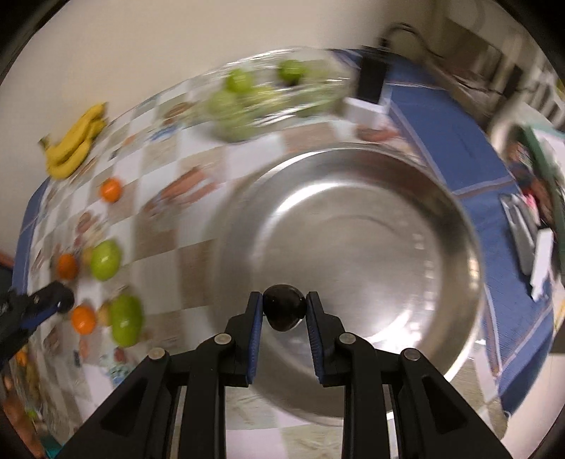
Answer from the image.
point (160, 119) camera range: 11.1 inches
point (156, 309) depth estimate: 7.2 inches
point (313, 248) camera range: 7.3 inches
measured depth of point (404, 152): 8.2 inches
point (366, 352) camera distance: 2.6 inches
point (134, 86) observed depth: 11.4 inches
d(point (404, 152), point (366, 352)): 9.1 inches
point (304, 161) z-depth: 7.1 inches
